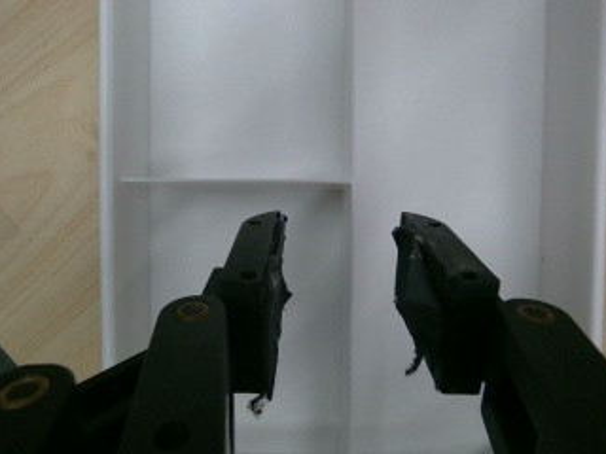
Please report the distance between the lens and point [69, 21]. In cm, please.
around 15.6 cm
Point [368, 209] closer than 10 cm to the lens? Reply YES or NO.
NO
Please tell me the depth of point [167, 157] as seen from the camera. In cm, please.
around 15.9 cm
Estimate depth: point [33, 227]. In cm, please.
around 16.1 cm
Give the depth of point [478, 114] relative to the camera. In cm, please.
around 15.5 cm
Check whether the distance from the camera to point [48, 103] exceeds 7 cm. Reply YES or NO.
YES
